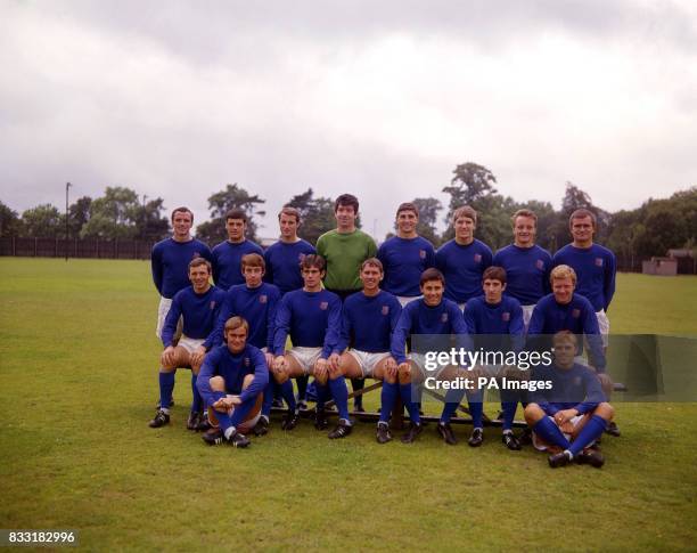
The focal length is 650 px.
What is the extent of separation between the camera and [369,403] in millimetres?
8047

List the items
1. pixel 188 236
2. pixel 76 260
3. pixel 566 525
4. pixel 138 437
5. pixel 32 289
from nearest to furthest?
1. pixel 566 525
2. pixel 138 437
3. pixel 188 236
4. pixel 32 289
5. pixel 76 260

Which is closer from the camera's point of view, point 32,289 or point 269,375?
point 269,375

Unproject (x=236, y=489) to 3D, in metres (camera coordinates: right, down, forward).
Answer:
(-0.82, 1.56, 4.73)

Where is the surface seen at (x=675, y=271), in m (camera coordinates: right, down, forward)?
(30.49, -0.42, 60.09)

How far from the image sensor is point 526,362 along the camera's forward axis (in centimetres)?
629

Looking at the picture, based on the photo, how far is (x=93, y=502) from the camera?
4.42m

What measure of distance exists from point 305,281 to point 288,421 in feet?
4.80

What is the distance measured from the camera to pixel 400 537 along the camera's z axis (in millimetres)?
3977

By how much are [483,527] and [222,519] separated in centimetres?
169

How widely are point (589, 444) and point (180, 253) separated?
4.82 m

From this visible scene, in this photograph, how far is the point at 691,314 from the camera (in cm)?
1914

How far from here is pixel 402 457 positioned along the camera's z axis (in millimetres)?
5688

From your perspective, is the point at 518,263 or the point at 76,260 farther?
the point at 76,260

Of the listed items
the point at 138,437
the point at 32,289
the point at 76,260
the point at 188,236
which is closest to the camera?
the point at 138,437

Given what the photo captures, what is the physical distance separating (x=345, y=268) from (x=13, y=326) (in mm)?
8824

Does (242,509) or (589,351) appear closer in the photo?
(242,509)

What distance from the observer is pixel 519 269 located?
6.88 m

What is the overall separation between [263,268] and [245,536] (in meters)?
3.44

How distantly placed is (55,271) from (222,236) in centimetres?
3945

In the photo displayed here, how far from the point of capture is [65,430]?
20.0ft

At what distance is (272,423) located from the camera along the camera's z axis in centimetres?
684

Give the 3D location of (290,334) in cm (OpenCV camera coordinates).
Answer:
(-62, 63, 696)
